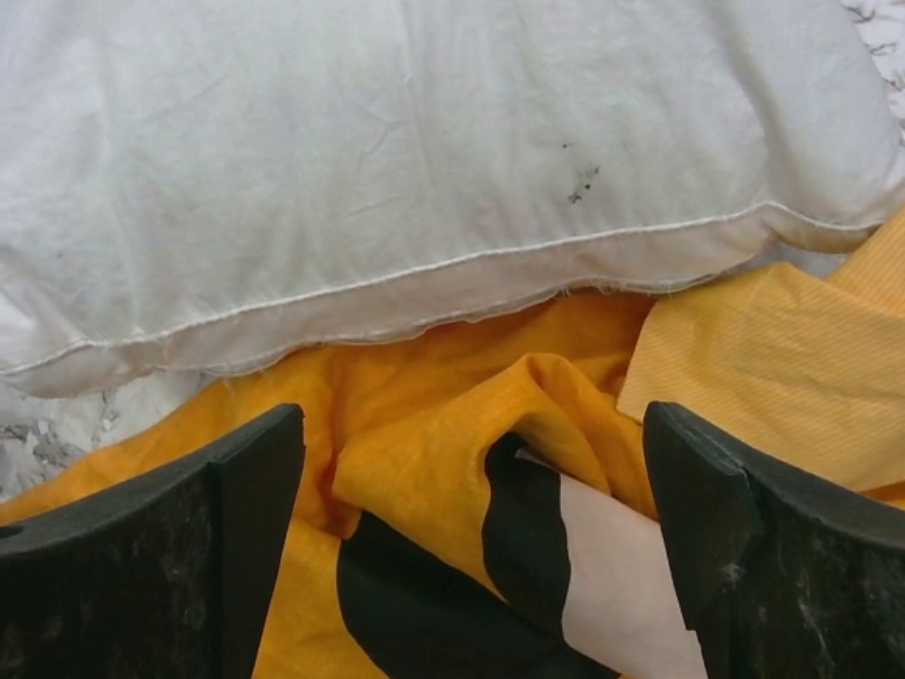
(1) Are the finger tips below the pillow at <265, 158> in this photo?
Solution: Yes.
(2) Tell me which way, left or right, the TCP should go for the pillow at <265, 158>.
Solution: Left.
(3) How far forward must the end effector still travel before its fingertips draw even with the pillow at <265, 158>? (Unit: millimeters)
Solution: Something like 103 mm.
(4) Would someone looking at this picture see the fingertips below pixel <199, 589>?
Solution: No.
